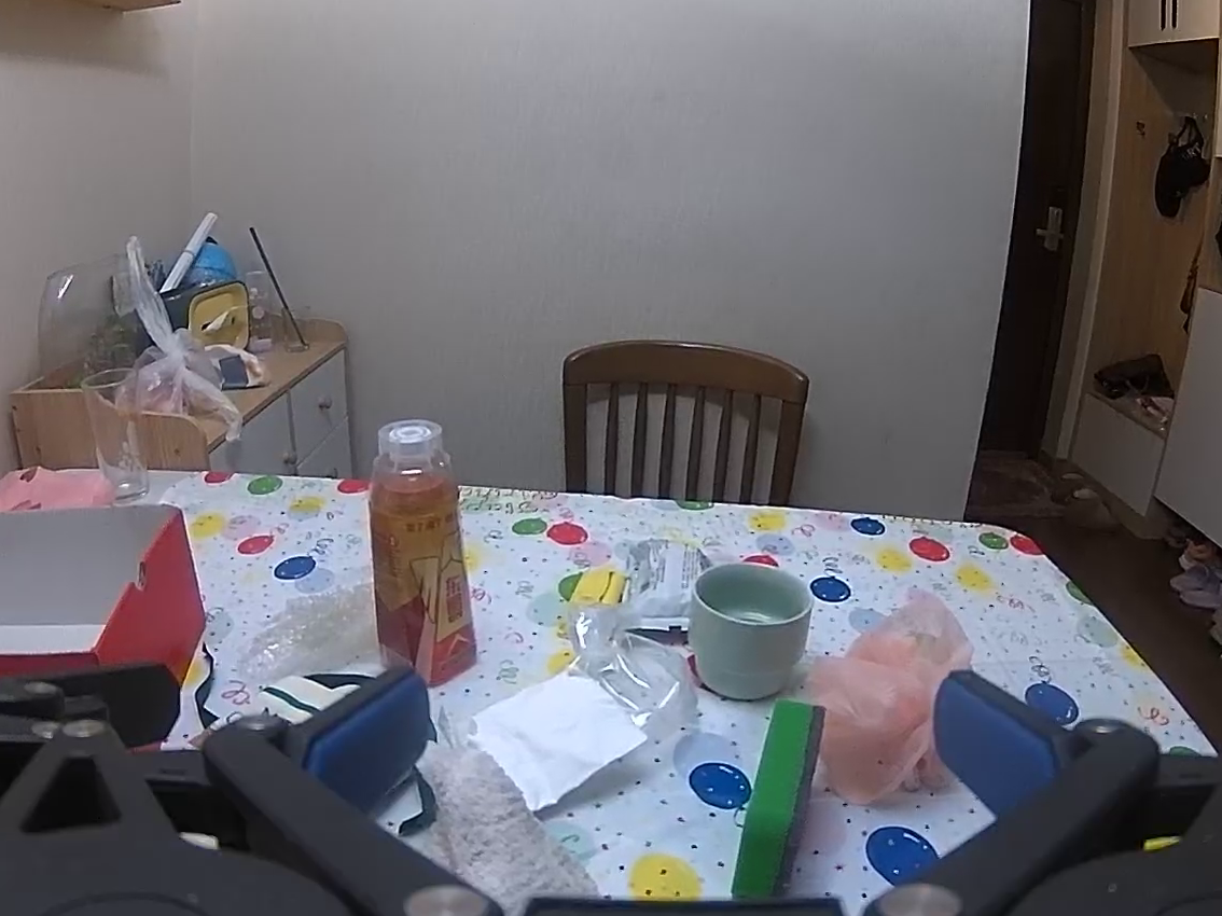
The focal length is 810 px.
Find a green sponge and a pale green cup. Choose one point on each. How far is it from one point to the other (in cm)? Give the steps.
Green sponge: pixel (773, 821), depth ≈ 38.2 cm
Pale green cup: pixel (737, 622), depth ≈ 54.7 cm
Difference in the image plane ≈ 7.8 cm
Depth difference = 54.7 - 38.2 = 16.5 cm
Distance = √(difference in the image plane² + depth difference²) = √(7.8² + 16.5²) = 18.3 cm
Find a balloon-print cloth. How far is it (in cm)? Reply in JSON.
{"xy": [653, 827], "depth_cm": 45.7}
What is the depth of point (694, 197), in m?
1.416
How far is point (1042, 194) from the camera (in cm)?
297.2
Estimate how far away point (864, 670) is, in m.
0.480
